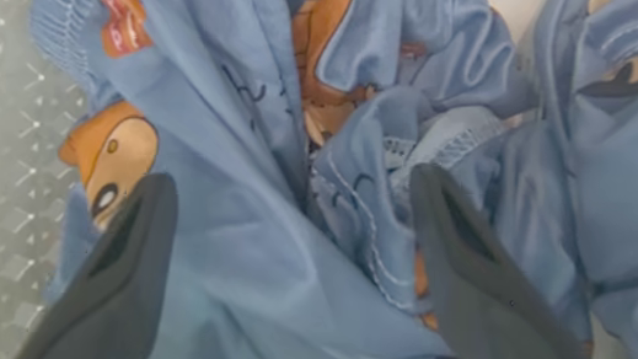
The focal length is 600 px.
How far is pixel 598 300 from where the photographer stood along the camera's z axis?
0.132 metres

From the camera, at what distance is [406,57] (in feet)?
0.524

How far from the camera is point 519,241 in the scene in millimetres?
134

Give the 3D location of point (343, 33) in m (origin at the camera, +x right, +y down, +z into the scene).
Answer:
(0.005, -0.033, 0.133)

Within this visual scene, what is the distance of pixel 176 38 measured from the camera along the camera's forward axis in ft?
0.376

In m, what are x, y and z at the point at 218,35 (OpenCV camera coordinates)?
(-0.021, -0.030, 0.121)

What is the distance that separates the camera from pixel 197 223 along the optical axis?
0.116 metres

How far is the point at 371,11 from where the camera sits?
0.136 meters

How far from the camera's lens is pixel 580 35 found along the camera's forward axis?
0.150m

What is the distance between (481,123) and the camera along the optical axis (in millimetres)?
151

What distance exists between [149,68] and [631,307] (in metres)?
0.106

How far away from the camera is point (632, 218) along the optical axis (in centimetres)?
11.9

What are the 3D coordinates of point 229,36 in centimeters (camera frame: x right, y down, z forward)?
(-1.9, -3.0, 12.1)
